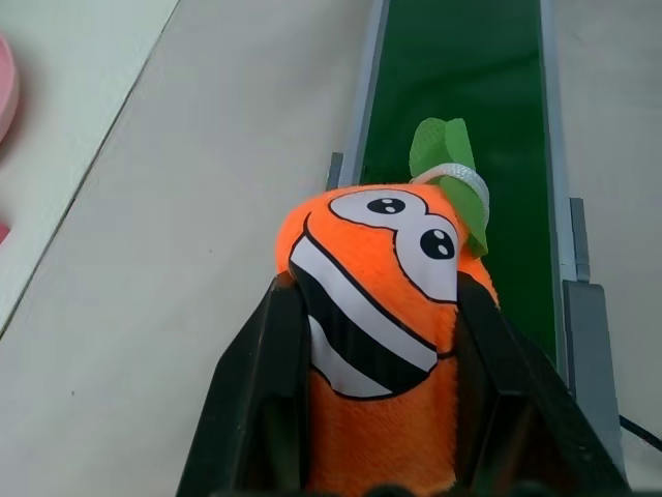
Measured from the camera, the closer of pixel (254, 140) and pixel (512, 483) is pixel (512, 483).
Seen from the camera, pixel (470, 465) lies at a depth of 67 mm.
The range from the camera to pixel (477, 358) is 66 mm.
The 3D distance between pixel (489, 326) and pixel (473, 435) comes to 18 mm.
The depth of pixel (473, 435) is 66 mm.
